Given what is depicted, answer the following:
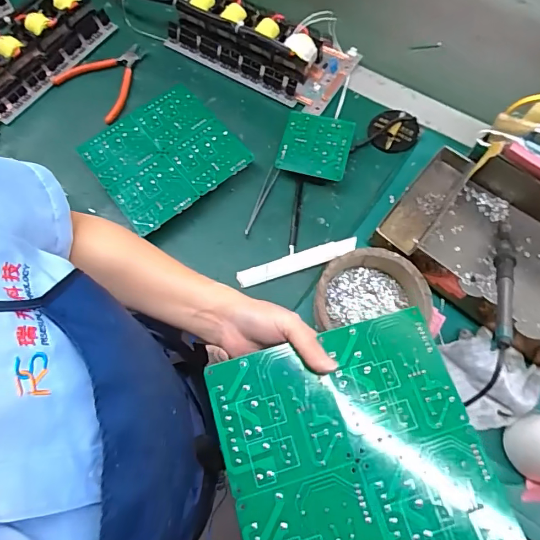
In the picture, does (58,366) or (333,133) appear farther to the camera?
(333,133)

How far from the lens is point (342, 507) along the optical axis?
0.303 metres

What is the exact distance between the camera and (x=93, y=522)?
0.231 meters

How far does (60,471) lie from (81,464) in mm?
14

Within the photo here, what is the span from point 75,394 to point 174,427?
99mm

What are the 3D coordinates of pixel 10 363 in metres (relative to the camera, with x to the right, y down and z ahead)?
(-0.135, 0.049, 0.215)

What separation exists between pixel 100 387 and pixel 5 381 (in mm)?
46

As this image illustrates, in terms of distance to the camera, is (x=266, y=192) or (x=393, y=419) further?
(x=266, y=192)

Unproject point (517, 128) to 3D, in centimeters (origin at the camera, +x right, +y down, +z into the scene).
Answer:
(29.0, -16.8, 50.0)

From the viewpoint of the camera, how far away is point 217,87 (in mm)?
634

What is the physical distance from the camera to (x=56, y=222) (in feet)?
1.127

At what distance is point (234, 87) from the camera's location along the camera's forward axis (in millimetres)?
633

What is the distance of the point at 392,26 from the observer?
2.192ft

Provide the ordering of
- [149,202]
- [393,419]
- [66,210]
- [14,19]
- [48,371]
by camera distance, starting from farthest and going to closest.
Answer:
[14,19], [149,202], [66,210], [393,419], [48,371]

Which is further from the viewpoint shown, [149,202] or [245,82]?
[245,82]

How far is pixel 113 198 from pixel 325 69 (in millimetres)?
376

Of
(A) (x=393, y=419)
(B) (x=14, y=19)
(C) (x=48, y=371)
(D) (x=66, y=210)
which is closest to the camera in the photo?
(C) (x=48, y=371)

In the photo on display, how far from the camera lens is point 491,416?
465mm

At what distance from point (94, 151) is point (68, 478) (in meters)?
0.466

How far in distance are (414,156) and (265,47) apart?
270mm

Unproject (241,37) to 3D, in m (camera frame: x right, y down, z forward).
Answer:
(-0.045, -0.357, 0.621)

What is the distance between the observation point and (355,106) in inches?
24.40

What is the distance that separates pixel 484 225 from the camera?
1.789 feet
